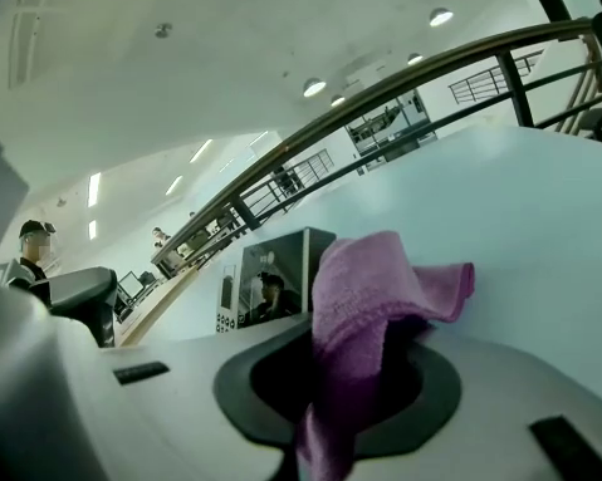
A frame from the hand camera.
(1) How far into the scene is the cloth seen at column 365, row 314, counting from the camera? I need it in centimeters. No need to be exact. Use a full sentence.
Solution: The distance from the camera to the cloth seen at column 365, row 314 is 7 centimeters.
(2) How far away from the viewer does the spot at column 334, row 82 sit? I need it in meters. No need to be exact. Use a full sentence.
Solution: The spot at column 334, row 82 has a depth from the camera of 4.37 meters.
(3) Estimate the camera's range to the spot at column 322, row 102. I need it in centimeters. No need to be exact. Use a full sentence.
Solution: The spot at column 322, row 102 lies at roughly 513 centimeters from the camera.
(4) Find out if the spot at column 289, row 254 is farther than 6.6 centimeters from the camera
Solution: Yes.
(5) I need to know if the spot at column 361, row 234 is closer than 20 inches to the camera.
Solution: Yes.
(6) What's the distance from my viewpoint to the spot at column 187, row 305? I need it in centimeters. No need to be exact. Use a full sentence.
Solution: The distance between the lens and the spot at column 187, row 305 is 56 centimeters.
